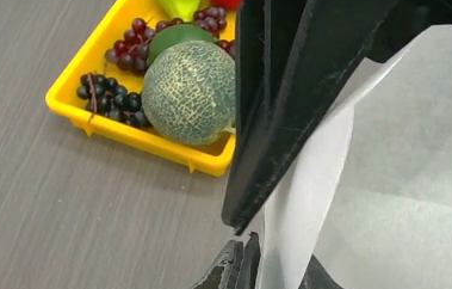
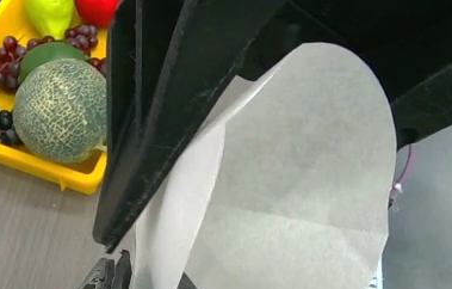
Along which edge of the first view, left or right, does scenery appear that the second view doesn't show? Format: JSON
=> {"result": "left"}
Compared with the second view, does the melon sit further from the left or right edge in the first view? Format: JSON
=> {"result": "left"}
